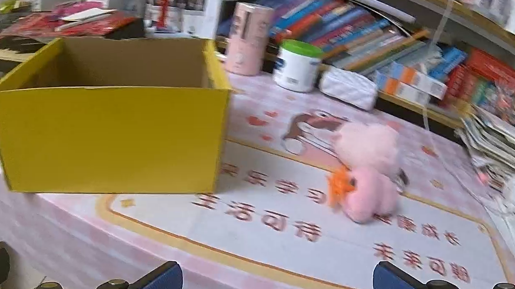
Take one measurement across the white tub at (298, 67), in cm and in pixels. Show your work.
Real size: about 9.4 cm
Edge pixels: (277, 61), (319, 71)
Apparent size = sqrt((319 - 277)^2 + (71 - 61)^2) = 43 px
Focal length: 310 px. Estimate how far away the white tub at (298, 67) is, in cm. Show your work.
Depth = focal length * real size / apparent size = 310 * 9.4 / 43 = 67.8 cm
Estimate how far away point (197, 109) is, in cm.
26.3
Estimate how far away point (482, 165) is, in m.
0.546
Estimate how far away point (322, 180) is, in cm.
40.5
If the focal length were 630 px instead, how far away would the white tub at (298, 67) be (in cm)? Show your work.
Depth = focal length * real size / apparent size = 630 * 9.4 / 43 = 137.7 cm
